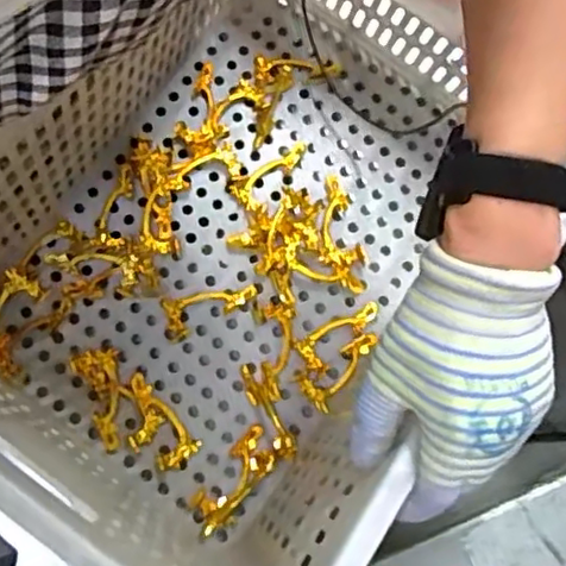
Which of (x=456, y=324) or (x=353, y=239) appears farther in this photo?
(x=353, y=239)

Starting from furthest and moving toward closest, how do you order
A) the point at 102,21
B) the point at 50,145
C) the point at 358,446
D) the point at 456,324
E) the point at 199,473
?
1. the point at 199,473
2. the point at 50,145
3. the point at 358,446
4. the point at 456,324
5. the point at 102,21

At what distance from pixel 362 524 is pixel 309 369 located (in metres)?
0.28

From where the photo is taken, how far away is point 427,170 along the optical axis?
745 mm

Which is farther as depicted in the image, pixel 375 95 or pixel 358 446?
pixel 375 95

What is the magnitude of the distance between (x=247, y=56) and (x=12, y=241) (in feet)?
0.99

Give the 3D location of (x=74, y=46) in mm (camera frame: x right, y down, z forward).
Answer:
(-92, -104, 311)

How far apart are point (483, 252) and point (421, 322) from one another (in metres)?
0.05

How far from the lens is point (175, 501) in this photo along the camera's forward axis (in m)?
0.65

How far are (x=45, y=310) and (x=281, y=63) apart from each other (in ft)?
1.11

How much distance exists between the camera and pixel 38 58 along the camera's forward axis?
0.32 m

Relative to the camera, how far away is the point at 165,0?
1.136ft

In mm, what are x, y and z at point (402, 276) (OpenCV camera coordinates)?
(114, -8, 726)

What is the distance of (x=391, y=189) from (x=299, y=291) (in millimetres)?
142

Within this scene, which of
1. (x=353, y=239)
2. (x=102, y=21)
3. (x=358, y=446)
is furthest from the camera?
(x=353, y=239)

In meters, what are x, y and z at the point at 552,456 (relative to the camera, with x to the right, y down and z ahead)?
(0.196, 0.126, 0.574)

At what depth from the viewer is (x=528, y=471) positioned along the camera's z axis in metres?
0.58

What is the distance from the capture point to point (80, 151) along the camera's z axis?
606mm

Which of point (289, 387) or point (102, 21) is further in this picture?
point (289, 387)

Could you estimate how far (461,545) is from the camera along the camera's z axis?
523 millimetres

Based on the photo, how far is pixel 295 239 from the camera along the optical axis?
27.38 inches

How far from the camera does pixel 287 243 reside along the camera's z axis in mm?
695

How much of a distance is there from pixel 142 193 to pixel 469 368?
39.9 centimetres
